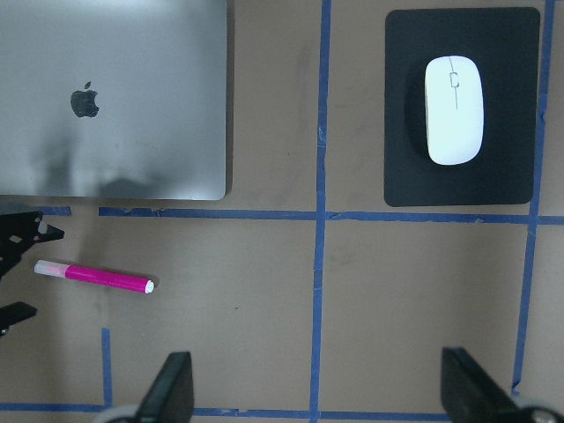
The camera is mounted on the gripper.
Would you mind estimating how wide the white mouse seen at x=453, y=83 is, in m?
About 0.059 m
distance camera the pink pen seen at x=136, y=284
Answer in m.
About 0.462 m
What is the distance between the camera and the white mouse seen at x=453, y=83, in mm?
About 422 mm
